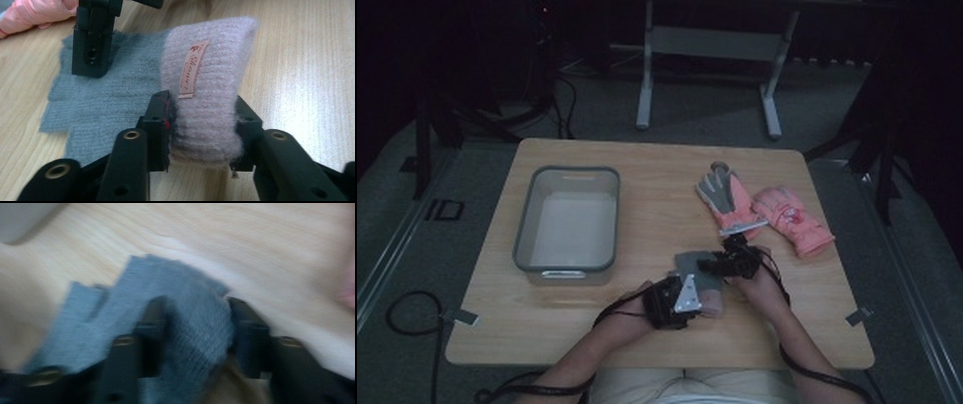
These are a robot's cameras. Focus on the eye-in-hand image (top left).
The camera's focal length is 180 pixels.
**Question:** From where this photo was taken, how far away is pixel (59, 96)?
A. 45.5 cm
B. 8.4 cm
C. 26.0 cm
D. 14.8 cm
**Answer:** D. 14.8 cm

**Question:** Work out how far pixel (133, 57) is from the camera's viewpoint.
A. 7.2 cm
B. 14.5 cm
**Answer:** B. 14.5 cm

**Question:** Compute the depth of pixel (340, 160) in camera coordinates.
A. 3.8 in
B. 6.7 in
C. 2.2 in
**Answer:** A. 3.8 in

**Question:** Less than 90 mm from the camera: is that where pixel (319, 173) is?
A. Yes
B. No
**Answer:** A. Yes

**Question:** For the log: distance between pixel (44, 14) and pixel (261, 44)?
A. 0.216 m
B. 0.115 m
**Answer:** A. 0.216 m

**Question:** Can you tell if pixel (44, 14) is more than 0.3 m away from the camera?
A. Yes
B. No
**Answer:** B. No

